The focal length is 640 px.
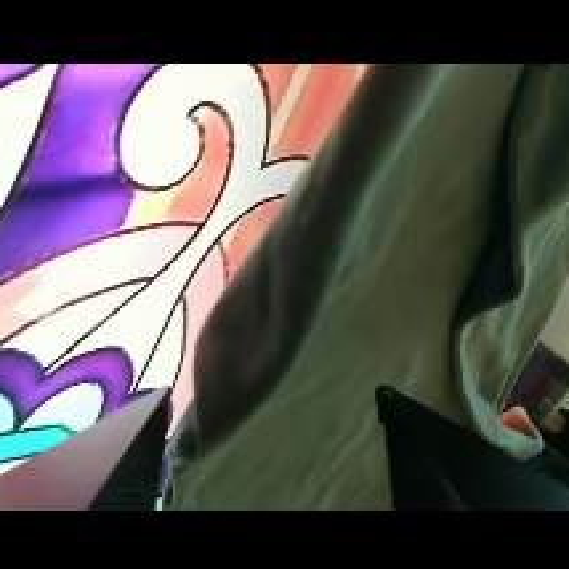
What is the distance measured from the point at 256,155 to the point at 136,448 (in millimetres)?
72

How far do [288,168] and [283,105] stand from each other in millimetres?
18

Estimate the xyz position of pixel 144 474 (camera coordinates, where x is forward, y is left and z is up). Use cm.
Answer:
(13.3, 2.9, -4.0)

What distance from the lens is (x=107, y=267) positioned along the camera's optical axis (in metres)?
0.14

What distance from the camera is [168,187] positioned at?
0.451 feet

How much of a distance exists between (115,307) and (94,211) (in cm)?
2.7

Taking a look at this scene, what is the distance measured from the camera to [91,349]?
147mm

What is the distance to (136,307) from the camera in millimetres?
150

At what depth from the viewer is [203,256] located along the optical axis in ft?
0.52

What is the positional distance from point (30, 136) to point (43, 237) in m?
0.02

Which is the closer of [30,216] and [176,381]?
[30,216]

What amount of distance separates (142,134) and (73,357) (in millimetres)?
54

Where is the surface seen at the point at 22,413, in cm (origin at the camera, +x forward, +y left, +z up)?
(14.2, 5.9, -2.9)

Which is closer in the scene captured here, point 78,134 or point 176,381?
point 78,134

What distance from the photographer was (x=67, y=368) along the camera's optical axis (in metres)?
0.14

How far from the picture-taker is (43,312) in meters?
0.13

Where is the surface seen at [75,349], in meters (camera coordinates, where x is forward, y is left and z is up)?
(0.143, 0.047, -0.015)

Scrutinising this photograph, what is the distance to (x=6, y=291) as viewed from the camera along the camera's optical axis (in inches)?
4.82

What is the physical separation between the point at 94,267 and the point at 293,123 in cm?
5.9

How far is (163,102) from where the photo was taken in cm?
12.5
